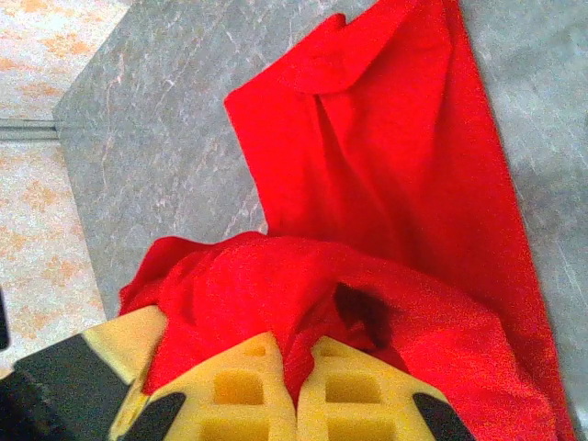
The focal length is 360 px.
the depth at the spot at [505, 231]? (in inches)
7.4

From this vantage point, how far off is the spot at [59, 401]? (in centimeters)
16.4

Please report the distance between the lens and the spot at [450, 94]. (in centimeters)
19.5

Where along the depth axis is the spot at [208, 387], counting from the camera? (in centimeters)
6.6

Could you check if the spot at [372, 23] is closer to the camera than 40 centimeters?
yes

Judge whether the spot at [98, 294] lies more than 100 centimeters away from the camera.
no

